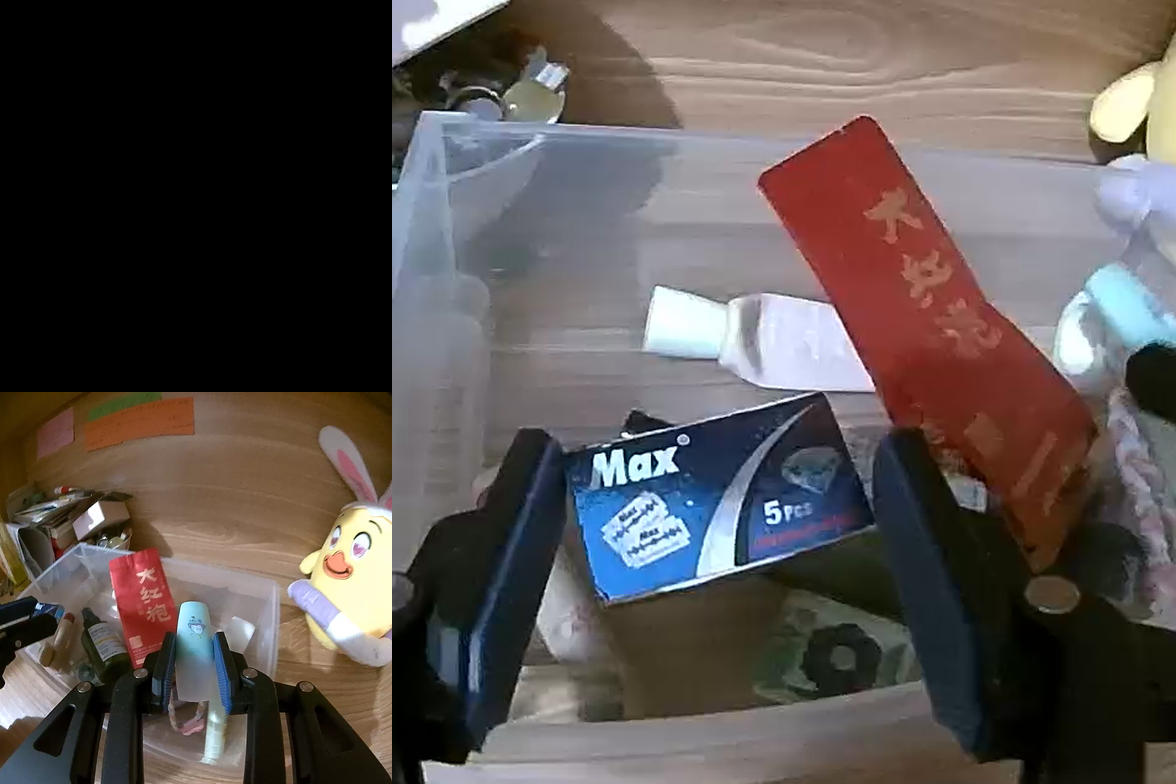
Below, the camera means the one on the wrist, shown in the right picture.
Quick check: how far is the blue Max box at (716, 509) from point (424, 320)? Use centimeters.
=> Around 9.5 cm, point to point.
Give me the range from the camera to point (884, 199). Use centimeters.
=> 20.7 cm.
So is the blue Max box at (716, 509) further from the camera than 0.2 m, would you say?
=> No.
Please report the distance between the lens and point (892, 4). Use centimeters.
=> Maybe 30.4 cm.
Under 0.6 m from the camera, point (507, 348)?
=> Yes.
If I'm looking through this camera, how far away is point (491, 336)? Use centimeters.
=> 22.9 cm from the camera.
